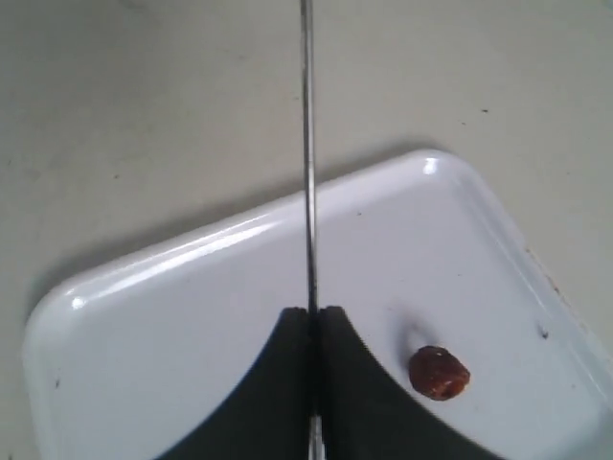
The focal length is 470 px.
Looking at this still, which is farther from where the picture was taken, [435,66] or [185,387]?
[435,66]

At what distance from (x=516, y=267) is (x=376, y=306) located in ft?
0.272

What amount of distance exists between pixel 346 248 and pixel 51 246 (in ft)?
0.539

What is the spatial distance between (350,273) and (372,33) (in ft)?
0.630

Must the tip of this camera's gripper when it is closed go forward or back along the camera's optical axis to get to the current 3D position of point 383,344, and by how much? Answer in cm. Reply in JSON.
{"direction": "forward", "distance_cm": 12.4}

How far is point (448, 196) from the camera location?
0.946ft

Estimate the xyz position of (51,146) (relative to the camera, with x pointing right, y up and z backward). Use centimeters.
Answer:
(-15.6, 4.0, -29.3)

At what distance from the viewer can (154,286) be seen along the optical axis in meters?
0.254

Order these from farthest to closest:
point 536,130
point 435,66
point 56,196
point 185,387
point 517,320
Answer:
point 435,66
point 536,130
point 56,196
point 517,320
point 185,387

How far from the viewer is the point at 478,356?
0.799 ft

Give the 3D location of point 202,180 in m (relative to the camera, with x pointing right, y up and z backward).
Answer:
(-0.062, 0.019, -0.288)

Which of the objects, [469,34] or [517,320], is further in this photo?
[469,34]

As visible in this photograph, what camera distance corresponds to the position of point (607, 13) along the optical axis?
38.5 cm

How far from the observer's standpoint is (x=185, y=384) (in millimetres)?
232

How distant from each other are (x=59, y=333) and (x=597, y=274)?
0.959ft

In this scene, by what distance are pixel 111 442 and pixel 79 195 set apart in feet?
0.448

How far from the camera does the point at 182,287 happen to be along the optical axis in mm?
255

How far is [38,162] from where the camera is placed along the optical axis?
0.288 metres

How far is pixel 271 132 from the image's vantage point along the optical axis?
30.7 centimetres

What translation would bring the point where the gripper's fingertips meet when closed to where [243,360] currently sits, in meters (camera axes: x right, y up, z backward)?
(-0.032, -0.042, -0.118)

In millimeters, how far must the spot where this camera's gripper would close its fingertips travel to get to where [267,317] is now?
132

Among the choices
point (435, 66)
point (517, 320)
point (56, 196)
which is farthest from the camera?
point (435, 66)

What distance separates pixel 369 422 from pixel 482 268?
0.713ft

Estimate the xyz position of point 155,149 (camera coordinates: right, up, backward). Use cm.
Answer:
(-9.3, 3.8, -29.6)

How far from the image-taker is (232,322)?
0.810 feet

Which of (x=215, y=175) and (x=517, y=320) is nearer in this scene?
(x=517, y=320)

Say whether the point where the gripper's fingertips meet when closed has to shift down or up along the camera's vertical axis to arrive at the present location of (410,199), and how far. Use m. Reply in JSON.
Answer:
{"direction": "up", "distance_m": 0.041}
